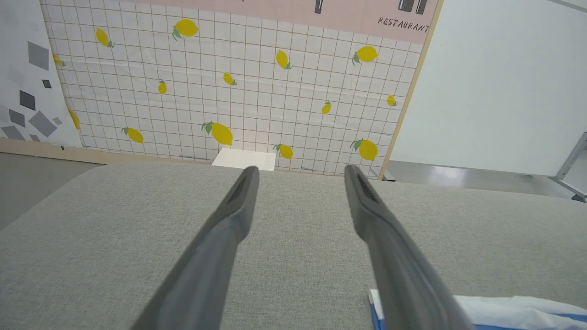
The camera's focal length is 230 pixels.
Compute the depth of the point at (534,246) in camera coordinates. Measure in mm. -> It's roughly 291 millimetres from the lens.
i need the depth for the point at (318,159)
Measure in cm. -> Approximately 92.8 centimetres.
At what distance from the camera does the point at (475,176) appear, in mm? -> 1177 millimetres, roughly.
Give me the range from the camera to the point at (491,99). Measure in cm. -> It's about 101.0 centimetres away.
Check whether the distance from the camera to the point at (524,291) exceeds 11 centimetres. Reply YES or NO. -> YES
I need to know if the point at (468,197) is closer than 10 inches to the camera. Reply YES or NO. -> NO
